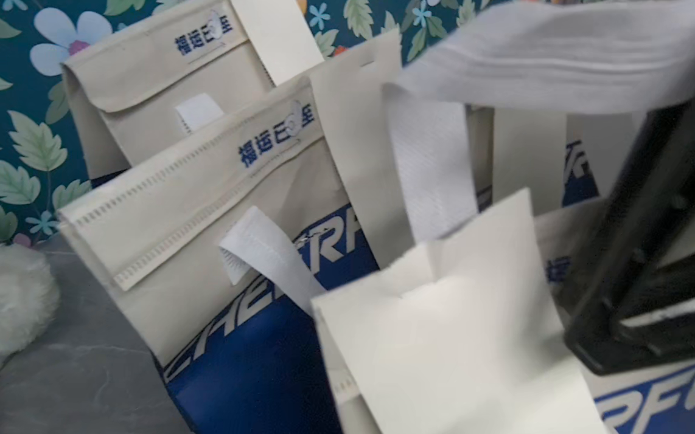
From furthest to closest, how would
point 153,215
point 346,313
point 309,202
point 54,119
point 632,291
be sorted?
point 54,119 → point 309,202 → point 153,215 → point 346,313 → point 632,291

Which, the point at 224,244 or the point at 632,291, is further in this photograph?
the point at 224,244

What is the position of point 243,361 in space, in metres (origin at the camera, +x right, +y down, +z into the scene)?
(-0.059, 0.080, 0.244)

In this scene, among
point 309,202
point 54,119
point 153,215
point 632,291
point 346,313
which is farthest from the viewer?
point 54,119

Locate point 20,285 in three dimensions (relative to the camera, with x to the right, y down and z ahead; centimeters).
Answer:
(-24.5, 5.0, 34.3)

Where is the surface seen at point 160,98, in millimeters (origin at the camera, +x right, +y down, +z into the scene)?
(-110, -66, 268)

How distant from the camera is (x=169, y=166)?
172mm

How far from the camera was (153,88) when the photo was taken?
0.856 feet

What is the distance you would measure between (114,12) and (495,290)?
54.7 centimetres

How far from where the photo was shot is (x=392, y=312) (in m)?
0.12

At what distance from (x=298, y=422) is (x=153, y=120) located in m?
0.20

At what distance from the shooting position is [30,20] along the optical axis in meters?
0.48

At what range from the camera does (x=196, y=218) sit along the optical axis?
18.4 cm

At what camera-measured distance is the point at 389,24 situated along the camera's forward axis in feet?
2.21

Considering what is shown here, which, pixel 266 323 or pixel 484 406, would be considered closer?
pixel 484 406

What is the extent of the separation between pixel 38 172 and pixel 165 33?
0.38m

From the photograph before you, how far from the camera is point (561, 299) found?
4.46 inches

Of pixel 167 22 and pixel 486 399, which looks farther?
pixel 167 22

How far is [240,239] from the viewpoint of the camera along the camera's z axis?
0.665 feet

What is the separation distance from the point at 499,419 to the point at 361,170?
0.514ft

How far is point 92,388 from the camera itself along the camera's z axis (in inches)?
15.96

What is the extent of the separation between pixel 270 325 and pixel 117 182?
12.4cm

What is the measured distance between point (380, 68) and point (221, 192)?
11.7cm
